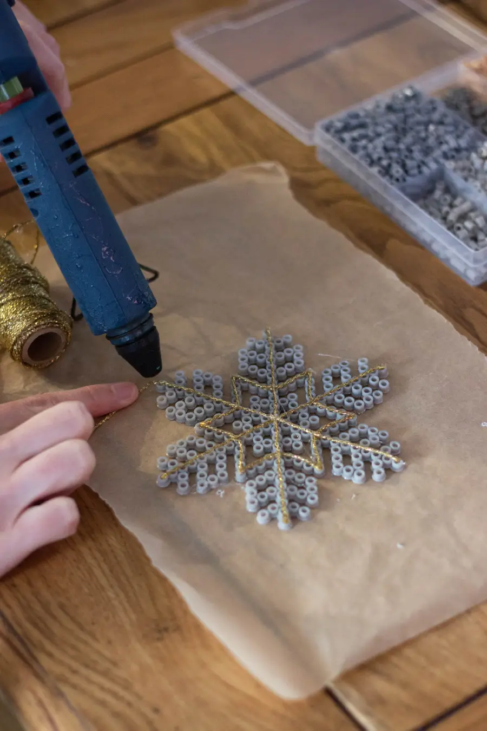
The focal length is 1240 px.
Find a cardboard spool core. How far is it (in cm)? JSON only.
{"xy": [44, 347], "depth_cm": 46.3}
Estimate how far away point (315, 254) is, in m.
0.50
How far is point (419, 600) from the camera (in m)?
0.39
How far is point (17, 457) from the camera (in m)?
0.41
